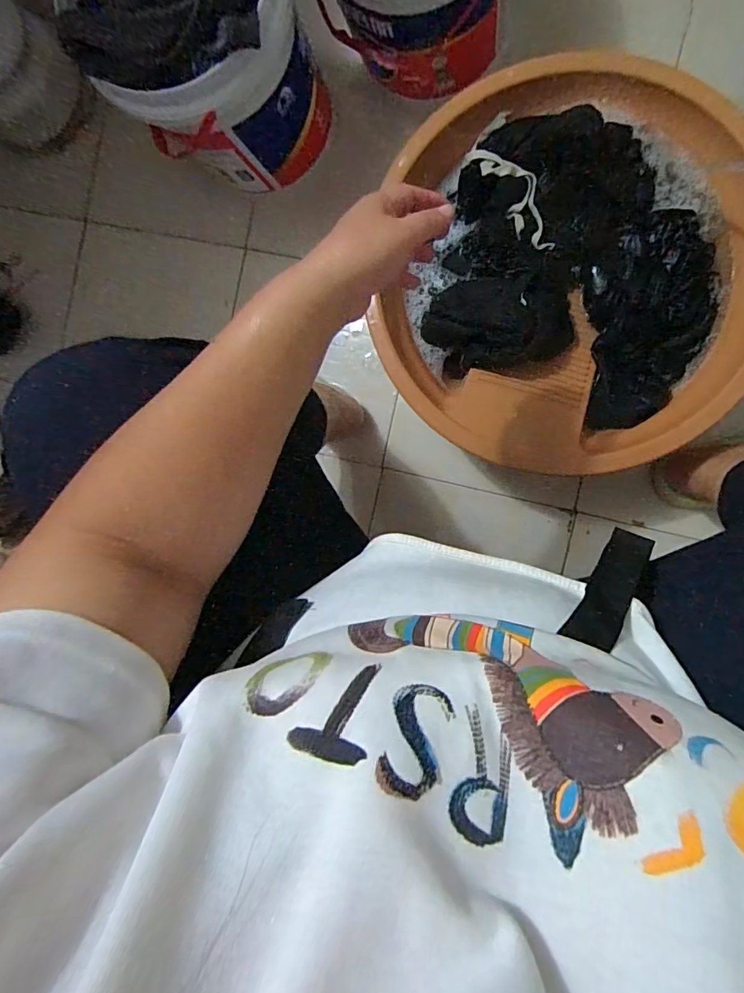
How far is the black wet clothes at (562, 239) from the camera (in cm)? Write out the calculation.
Opposite edges: (587, 104), (587, 432)
Real span ≈ 41.4 cm
Apparent span = 432 - 104 = 328 px
Focal length ≈ 480 px
Depth = focal length · real span / apparent span = 480 · 41.4 / 328 = 60.6 cm
